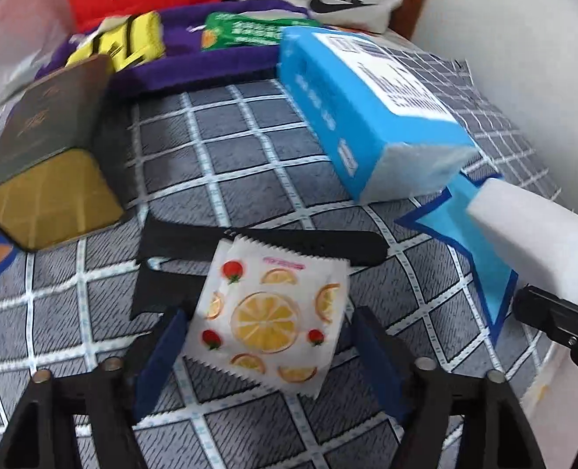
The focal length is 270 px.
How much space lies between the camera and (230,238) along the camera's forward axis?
13.8 cm

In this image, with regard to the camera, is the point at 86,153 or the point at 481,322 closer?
the point at 86,153

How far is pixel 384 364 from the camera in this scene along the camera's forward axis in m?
0.078

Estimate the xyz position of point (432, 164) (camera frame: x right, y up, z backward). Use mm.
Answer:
(88, 42, -143)

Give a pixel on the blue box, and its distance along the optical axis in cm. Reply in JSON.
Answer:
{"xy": [365, 110], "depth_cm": 12.7}

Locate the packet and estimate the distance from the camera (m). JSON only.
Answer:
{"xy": [273, 311], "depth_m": 0.119}

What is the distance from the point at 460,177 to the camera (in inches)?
7.99

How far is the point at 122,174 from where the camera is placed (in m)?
0.137

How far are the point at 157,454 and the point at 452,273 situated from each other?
19.3cm

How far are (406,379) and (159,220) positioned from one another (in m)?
0.138

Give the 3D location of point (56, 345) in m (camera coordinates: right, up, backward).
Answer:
(-0.117, -0.057, -0.090)

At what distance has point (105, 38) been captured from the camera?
0.169 metres

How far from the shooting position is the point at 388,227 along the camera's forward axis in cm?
15.8

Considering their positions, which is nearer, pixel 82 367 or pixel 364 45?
pixel 82 367

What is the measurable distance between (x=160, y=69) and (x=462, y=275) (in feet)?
0.887

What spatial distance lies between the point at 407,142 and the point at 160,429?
178 millimetres

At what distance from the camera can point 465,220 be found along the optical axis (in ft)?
0.576

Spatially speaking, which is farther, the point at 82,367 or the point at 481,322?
the point at 481,322

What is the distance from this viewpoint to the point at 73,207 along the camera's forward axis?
103mm
